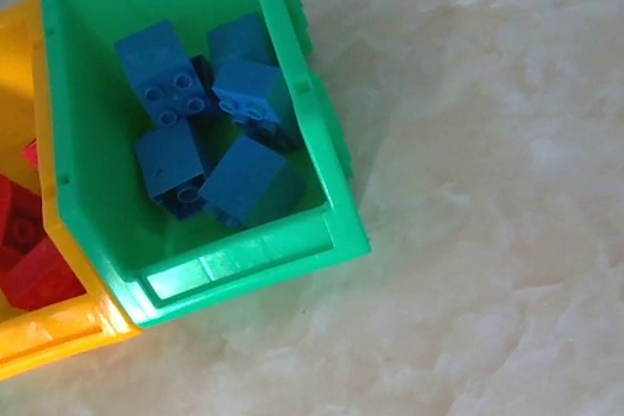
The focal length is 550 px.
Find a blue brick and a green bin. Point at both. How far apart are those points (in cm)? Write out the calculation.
Blue brick: at (253, 187), depth ~ 26.9 cm
Green bin: at (166, 267), depth ~ 25.1 cm
Difference in the image plane ~ 5.4 cm
Depth difference = 26.9 - 25.1 = 1.8 cm
Total distance = sqrt(difference in the image plane**2 + depth difference**2) = sqrt(5.4**2 + 1.8**2) = 5.7 cm
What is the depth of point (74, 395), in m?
0.303
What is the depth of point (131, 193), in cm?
28.1
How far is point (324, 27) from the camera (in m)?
0.331
